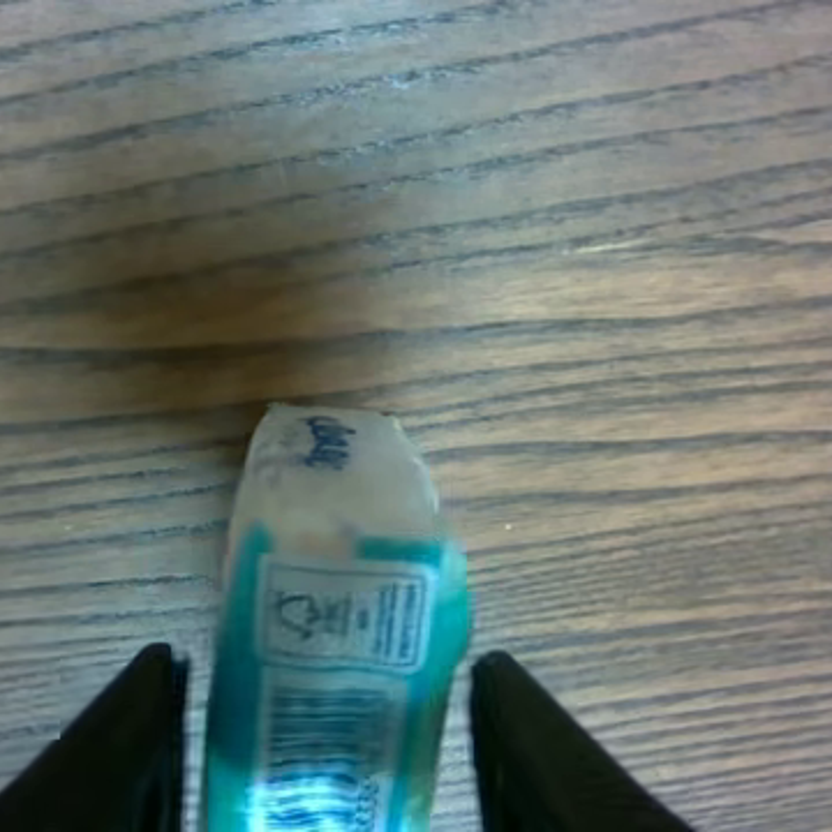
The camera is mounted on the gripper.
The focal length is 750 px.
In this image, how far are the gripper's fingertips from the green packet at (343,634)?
Roughly 0.023 metres
